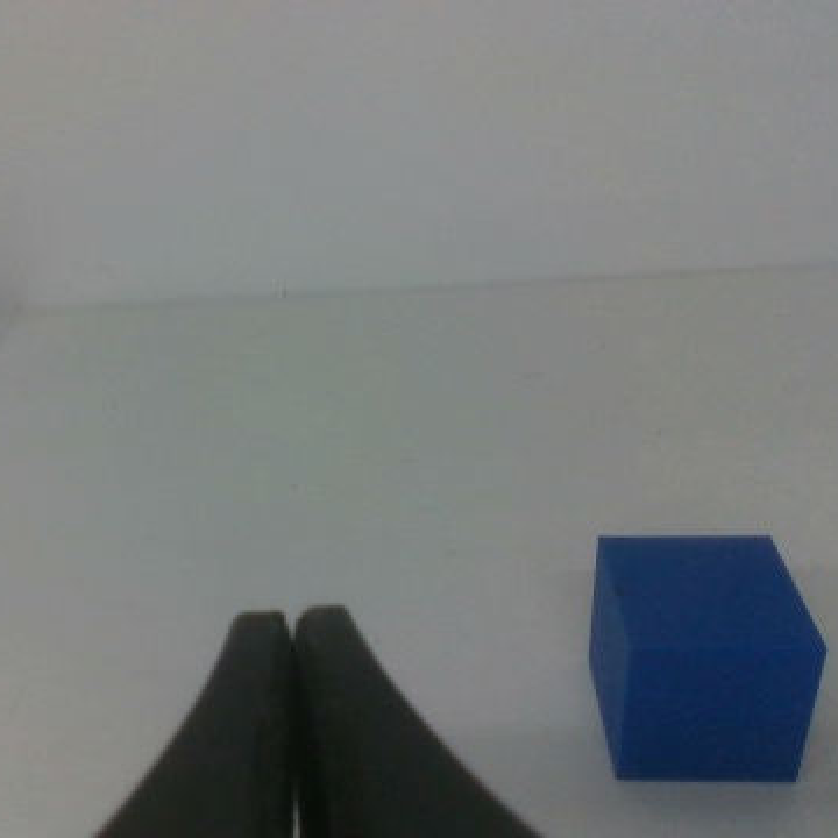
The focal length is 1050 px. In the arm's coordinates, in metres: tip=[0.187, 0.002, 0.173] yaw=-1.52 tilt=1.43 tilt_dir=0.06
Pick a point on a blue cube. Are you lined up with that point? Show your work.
Blue cube: pixel (706, 641)
Where the gripper would land if it went straight down: below the image
Error right in the image ≈ 0.105 m
Error up in the image ≈ 0.128 m
Image right, in the arm's axes = (cos(yaw), sin(yaw)) = (cos(-1.52), sin(-1.52)) = (0.051, -0.999)
Image up, in the arm's axes = (-sin(yaw), cos(yaw)) = (0.999, 0.051)
Move = error right × image right + error up × image up = 0.105 × (0.051, -0.999) + 0.128 × (0.999, 0.051) = (0.133, -0.098) m
Target = tip + move = (0.187, 0.002) + (0.133, -0.098) = (0.320, -0.096) m
Distance to move = √(0.133² + (-0.098)²) = 0.165 m
Lined up (within 0.02 m)? 0.165 ≥ 0.02, so no
